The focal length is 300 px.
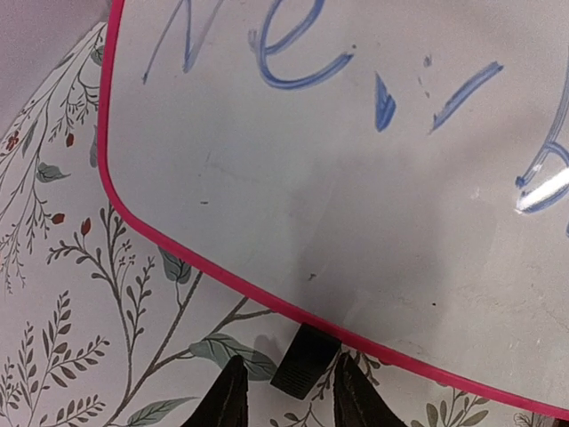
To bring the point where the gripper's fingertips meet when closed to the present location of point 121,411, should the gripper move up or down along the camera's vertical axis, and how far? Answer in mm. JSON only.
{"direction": "down", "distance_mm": 39}

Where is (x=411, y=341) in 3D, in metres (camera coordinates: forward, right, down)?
(0.084, 0.039, 0.041)

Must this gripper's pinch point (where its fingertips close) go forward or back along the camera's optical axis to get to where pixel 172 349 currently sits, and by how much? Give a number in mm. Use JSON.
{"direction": "forward", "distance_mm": 20}

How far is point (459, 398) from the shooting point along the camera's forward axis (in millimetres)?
100

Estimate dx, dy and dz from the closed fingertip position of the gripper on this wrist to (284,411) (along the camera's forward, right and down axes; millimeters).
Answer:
(10, -2, 28)

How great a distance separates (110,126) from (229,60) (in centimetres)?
5.6

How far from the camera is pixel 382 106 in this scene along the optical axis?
0.063m

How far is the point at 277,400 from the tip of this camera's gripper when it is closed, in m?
0.027

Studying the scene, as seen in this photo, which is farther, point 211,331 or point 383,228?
point 211,331

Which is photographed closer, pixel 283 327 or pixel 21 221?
pixel 283 327

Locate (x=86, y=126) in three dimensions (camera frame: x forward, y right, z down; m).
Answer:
(0.156, -0.125, -0.053)

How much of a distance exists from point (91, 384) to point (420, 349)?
14.2 centimetres

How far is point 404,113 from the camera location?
62 millimetres

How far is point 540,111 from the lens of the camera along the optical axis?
49mm

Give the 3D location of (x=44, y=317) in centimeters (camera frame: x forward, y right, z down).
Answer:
(11.8, -12.7, 5.6)

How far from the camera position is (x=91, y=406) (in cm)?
10.3

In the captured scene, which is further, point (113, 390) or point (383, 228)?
point (113, 390)

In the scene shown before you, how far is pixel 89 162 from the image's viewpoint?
5.78 inches

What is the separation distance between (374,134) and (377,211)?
19 mm

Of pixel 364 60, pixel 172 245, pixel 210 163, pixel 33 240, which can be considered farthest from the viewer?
pixel 33 240

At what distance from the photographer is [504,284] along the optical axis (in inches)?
2.60

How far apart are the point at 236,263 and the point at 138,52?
76 mm

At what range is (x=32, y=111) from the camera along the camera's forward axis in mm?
168

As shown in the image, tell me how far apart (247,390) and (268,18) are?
0.118 metres

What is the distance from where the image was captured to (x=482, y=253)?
0.066 metres

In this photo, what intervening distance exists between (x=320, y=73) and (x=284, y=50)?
0.42 inches

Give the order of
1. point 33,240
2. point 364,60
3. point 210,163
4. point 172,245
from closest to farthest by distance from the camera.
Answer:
point 364,60, point 210,163, point 172,245, point 33,240
